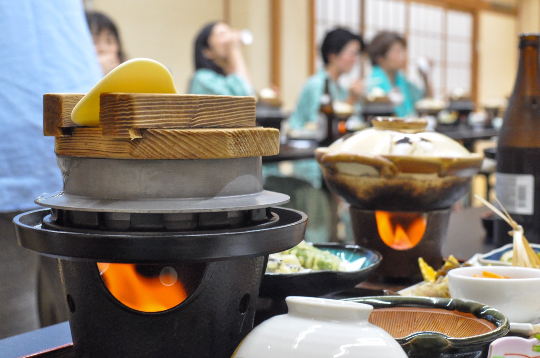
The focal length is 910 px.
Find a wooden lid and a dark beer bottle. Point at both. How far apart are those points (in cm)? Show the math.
Wooden lid: pixel (160, 127), depth ≈ 61.0 cm
Dark beer bottle: pixel (327, 115), depth ≈ 272.6 cm
Gap across the image ≈ 29.1 cm
Depth gap = 272.6 - 61.0 = 211.6 cm
Straight-line distance = √(gap across the image² + depth gap²) = √(29.1² + 211.6²) = 213.6 cm
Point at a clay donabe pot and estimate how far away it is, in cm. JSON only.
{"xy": [398, 167], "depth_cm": 87.3}
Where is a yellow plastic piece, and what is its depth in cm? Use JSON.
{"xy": [124, 83], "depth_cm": 61.9}
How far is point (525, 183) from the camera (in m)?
1.020
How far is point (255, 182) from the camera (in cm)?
65.9
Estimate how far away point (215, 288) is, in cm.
63.1
